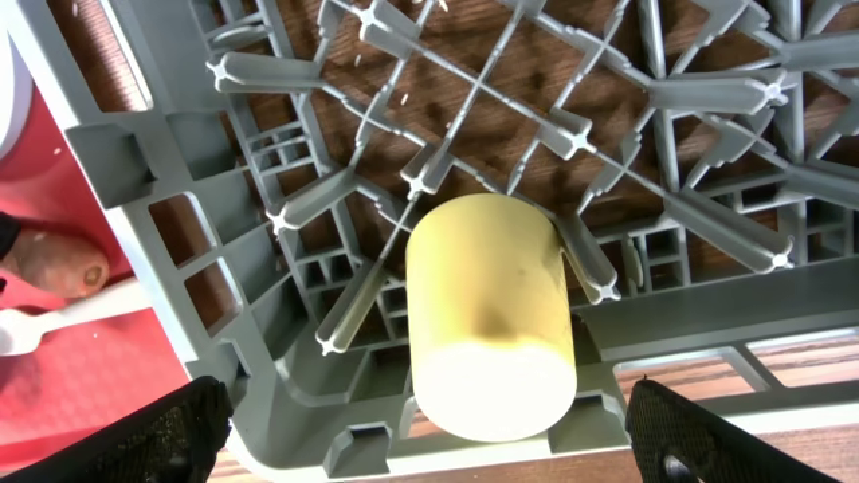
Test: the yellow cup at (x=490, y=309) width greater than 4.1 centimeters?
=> yep
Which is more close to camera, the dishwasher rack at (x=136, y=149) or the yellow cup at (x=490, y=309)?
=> That's the yellow cup.
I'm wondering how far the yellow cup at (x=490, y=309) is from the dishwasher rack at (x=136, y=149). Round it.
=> That's roughly 15 centimeters.
